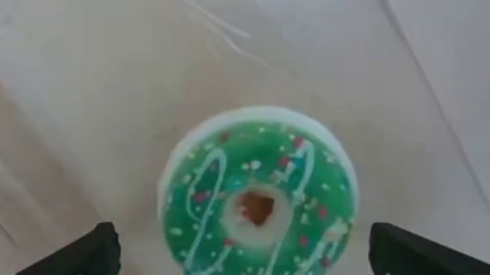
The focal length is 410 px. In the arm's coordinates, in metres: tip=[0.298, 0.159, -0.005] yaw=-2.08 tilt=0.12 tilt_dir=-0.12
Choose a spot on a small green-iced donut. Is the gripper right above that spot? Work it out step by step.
Small green-iced donut: at (258, 186)
Spot straight below the gripper: (246, 238)
Offset right in the image ≈ 0.002 m
Offset up in the image ≈ 0.016 m
Image right, in the arm's axes = (cos(yaw), sin(yaw)) = (cos(-2.08), sin(-2.08)) = (-0.487, -0.873)
Image up, in the arm's axes = (-sin(yaw), cos(yaw)) = (0.873, -0.487)
Move = offset right · image right + offset up · image up = 0.002 · (-0.487, -0.873) + 0.016 · (0.873, -0.487) = (0.013, -0.010) m
Target = tip + move = (0.298, 0.159) + (0.013, -0.010) = (0.311, 0.149) m
Length of the move = √(0.013² + (-0.010)²) = 0.016 m
Lined up (within 0.02 m)? 0.016 < 0.02, so yes
